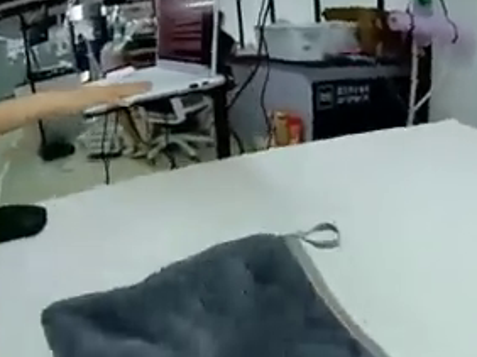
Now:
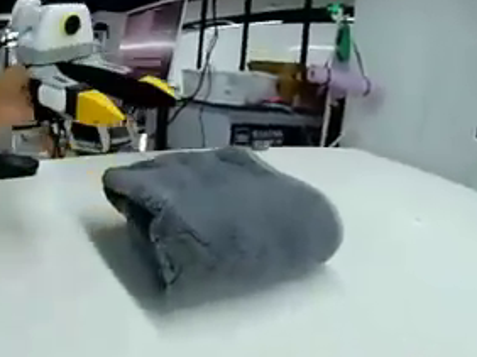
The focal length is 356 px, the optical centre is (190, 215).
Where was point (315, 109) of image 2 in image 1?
[401, 57]
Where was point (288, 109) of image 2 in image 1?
[371, 60]
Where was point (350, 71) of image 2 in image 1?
[434, 15]
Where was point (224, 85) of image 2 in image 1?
[300, 41]
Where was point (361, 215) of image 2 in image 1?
[471, 291]
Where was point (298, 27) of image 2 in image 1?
out of view
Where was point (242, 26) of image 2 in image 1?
out of view
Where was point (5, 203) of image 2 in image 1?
out of view
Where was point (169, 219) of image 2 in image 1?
out of view
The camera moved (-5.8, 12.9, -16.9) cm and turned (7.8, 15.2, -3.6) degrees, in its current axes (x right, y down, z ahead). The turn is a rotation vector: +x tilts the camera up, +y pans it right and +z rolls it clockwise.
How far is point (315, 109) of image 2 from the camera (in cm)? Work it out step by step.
In image 1: (401, 57)
Lens distortion: too large to triangulate
Estimated depth ≈ 261.5 cm
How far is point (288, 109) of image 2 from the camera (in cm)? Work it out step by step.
In image 1: (371, 60)
Lens distortion: too large to triangulate
Estimated depth ≈ 253.9 cm
